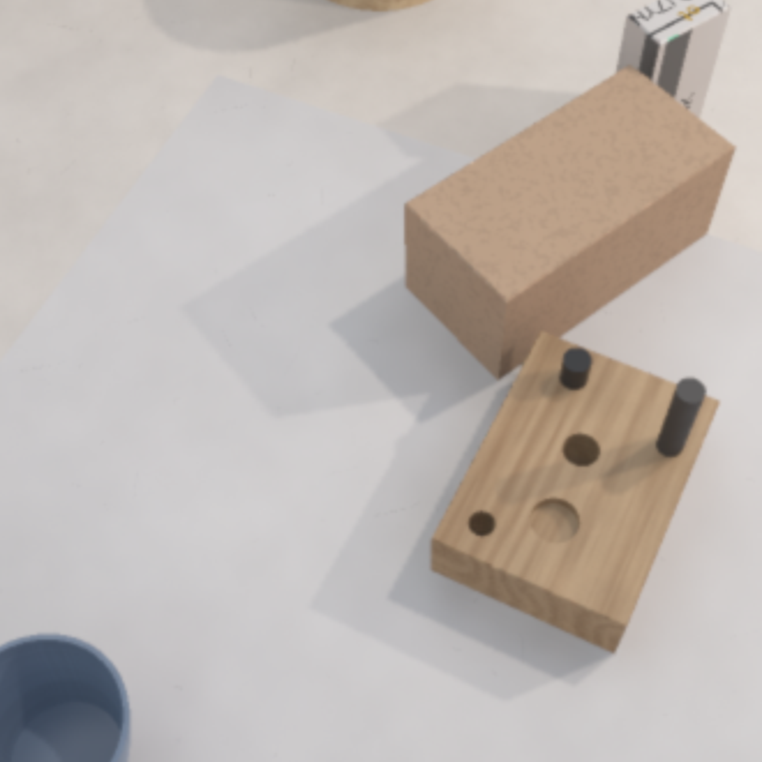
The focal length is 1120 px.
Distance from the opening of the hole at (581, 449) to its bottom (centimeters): 1.7cm
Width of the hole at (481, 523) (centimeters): 1.0cm
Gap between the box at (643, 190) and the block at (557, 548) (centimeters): 0.5cm
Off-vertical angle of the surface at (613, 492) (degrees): 90°
